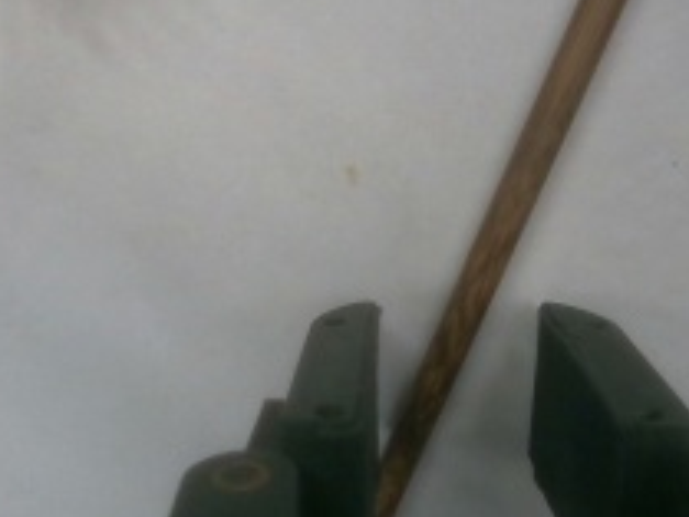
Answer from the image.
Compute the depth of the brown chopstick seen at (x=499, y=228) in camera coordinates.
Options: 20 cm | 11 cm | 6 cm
11 cm
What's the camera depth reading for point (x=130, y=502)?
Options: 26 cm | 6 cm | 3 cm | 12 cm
12 cm
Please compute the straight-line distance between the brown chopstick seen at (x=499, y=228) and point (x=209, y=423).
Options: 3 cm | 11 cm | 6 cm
6 cm
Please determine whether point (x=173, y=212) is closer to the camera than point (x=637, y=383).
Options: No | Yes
No
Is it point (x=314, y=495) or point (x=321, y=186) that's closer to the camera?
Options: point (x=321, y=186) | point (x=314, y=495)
point (x=314, y=495)
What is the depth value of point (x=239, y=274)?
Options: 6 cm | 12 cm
12 cm
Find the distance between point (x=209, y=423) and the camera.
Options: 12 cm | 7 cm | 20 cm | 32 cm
12 cm
